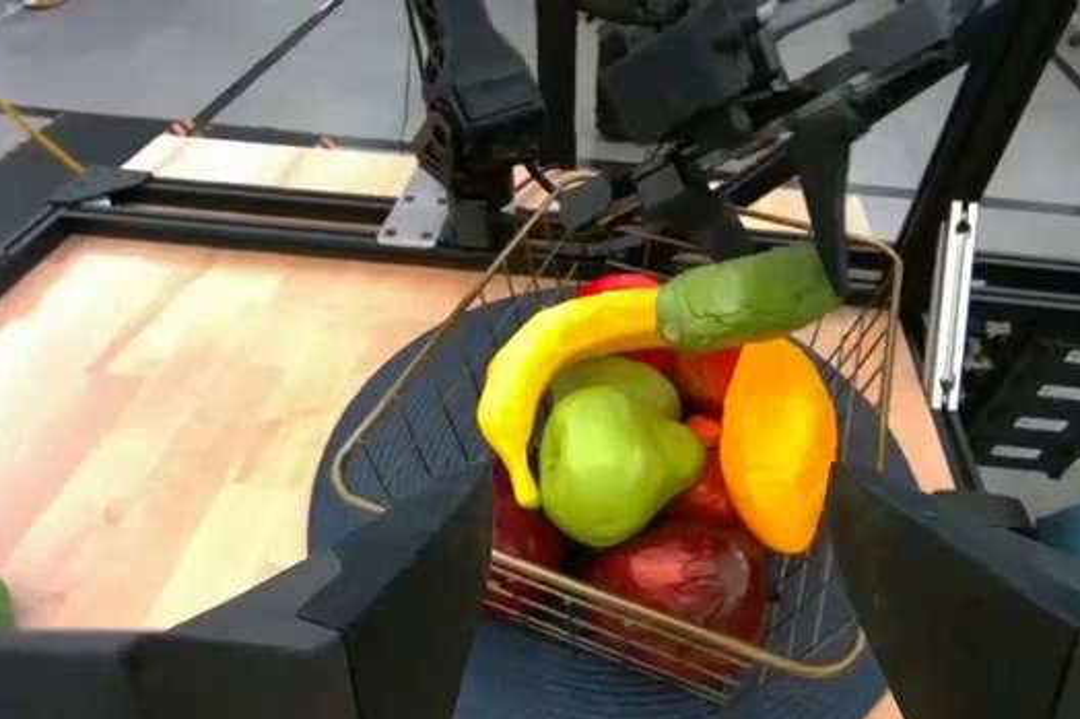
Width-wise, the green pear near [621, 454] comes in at 7.1cm.
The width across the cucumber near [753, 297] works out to 3.8cm.
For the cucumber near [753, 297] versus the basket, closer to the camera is the cucumber.
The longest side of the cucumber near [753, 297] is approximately 7.8cm.
